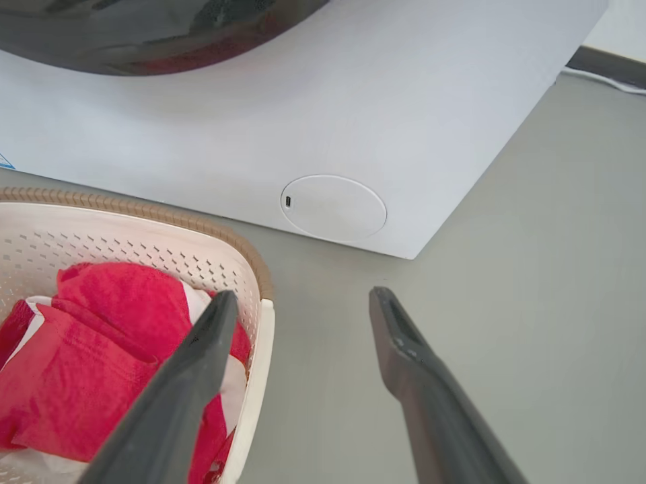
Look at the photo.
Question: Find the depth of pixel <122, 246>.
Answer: 0.268m

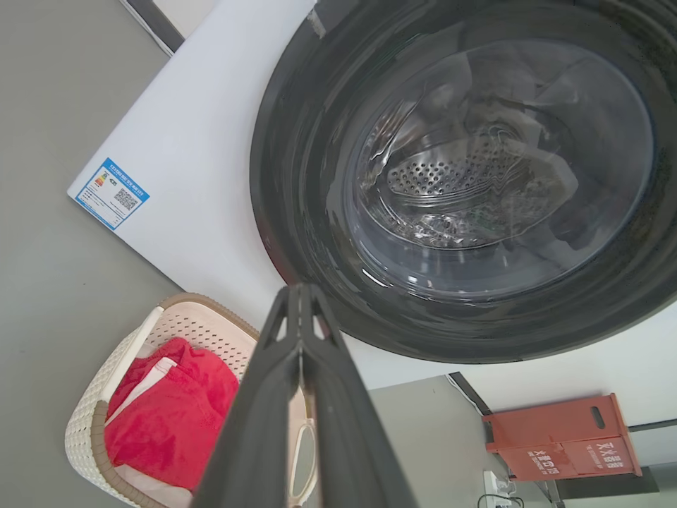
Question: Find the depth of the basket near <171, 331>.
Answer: 0.451m

